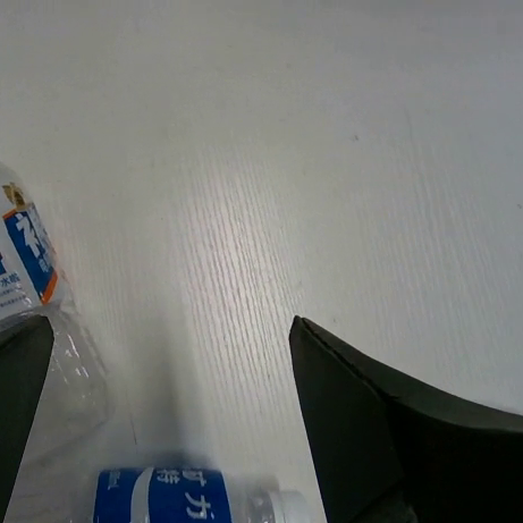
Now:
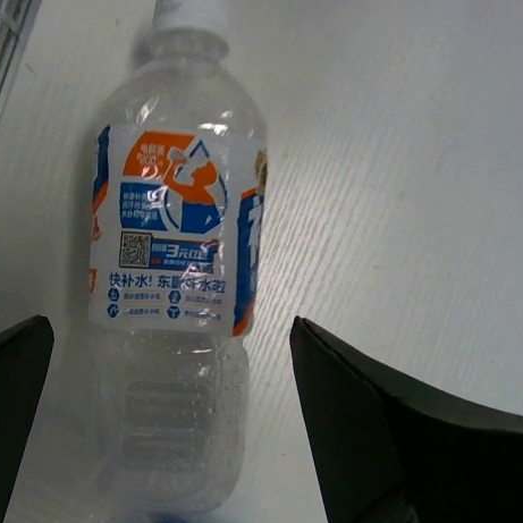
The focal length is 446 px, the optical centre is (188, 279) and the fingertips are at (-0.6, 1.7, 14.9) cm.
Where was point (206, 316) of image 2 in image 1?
[16, 300]
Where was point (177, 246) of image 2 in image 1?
out of view
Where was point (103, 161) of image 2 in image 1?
out of view
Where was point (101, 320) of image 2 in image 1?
out of view
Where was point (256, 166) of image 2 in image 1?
[8, 195]
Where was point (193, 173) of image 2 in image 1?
out of view
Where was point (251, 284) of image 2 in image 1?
[42, 267]
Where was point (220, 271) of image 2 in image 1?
[10, 268]
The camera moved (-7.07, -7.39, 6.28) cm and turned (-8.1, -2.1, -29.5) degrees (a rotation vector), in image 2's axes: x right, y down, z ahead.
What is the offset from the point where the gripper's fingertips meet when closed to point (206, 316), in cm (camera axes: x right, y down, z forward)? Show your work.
In image 1: (16, 300)
Lens distortion: small
With the camera's turn undone = (16, 300) rotated by (8.1, 2.1, 29.5) degrees = (59, 156)
Disparity in y = 156 - 316 = -160 px
Pixels from centre = 156 - 279 = -123 px
Depth = (focal length · move down - pixels from centre · move ahead) / disparity = (446 · (-7.39) - (-123) · 6.28) / (-160) = (-3295.94 - (-772.44)) / (-160) = -2523.5 / (-160) = 15.8 cm
Right of the camera = (x - centre x) · depth / focal length = (206 - 188) · 15.8 / 446 = 0.6 cm
Down from the camera = (y - centre y) · depth / focal length = (316 - 279) · 15.8 / 446 = 1.3 cm
From the fingertips = (right, down, depth) - fingertips = (0.6, 1.3, 15.8) - (-0.6, 1.7, 14.9) = (1.2, -0.4, 0.9) cm
Is that point where the fingertips would close? maybe
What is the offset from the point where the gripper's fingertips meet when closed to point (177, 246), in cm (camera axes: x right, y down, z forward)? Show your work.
In image 1: out of view, so can't triangulate
Depth by eye ≈ 15.5 cm
Right of the camera = (x - centre x) · depth / focal length = (177 - 188) · 15.5 / 446 = -0.4 cm
Down from the camera = (y - centre y) · depth / focal length = (246 - 279) · 15.5 / 446 = -1.1 cm
From the fingertips = (right, down, depth) - fingertips = (-0.4, -1.1, 15.5) - (-0.6, 1.7, 14.9) = (0.2, -2.8, 0.6) cm
Is that point where the fingertips would close? no
